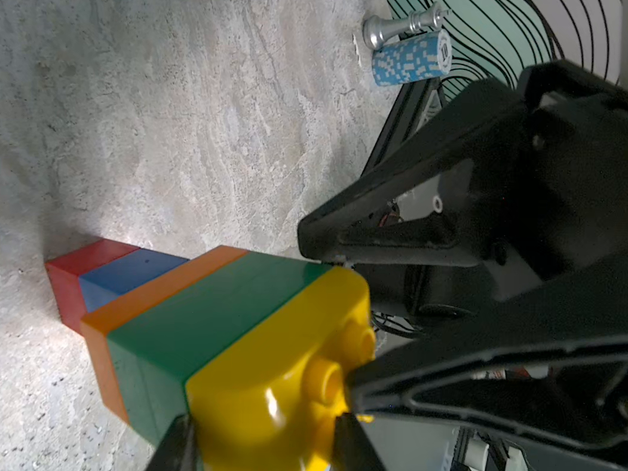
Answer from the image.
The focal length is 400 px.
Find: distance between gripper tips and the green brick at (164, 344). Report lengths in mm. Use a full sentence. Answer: From the end effector fingertips to the green brick at (164, 344) it is 32 millimetres.
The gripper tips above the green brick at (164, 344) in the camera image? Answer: No.
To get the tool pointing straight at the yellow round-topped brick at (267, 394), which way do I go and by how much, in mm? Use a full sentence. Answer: The in-plane displacement between the gripper axis and the yellow round-topped brick at (267, 394) amounts to 1 millimetre to the right and 14 millimetres up.
